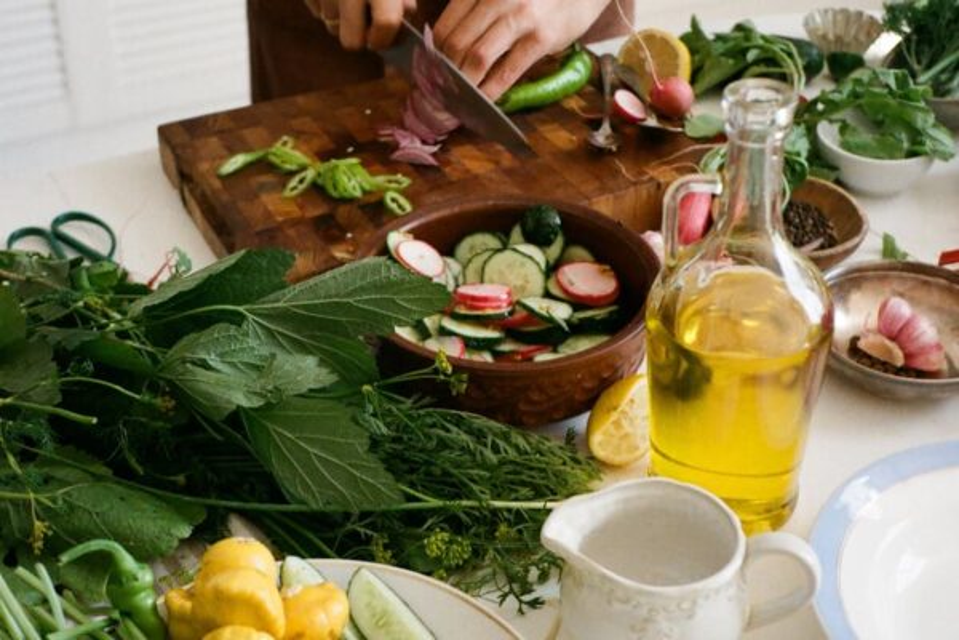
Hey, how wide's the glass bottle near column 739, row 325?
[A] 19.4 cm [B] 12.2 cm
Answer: B
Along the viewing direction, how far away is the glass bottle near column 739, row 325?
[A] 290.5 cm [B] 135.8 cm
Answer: B
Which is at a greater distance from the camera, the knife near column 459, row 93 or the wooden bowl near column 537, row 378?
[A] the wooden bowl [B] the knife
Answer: B
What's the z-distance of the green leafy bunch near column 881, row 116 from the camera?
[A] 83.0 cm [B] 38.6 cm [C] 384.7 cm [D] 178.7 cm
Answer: D
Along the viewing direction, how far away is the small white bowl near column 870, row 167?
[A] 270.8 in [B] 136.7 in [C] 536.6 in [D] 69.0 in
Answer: D
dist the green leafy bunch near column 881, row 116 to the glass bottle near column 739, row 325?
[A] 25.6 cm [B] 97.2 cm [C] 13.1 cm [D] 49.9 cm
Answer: D
